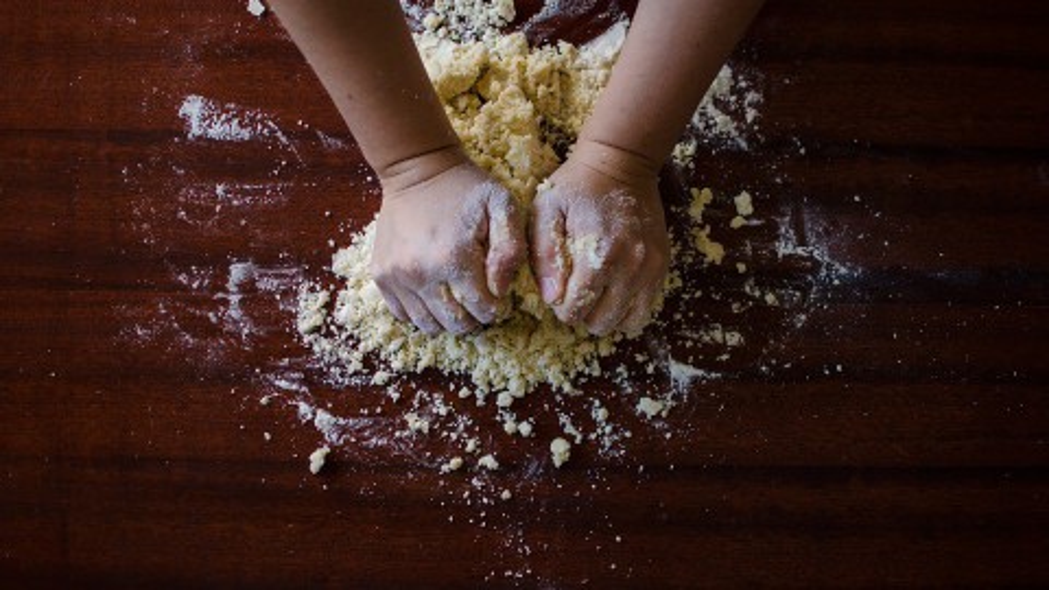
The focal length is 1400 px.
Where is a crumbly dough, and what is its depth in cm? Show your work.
Pixel: (519, 156)
Opposite edges: (435, 366), (545, 46)
Size in the image = √((545 − 435)² + (366 − 46)²) = 338 px
Real size ≈ 20.0 cm
Depth = focal length × real size / size in the image = 1400 × 20.0 / 338 = 82.8 cm
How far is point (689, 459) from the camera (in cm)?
83.1
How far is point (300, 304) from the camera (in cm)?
84.1
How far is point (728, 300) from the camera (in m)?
0.85
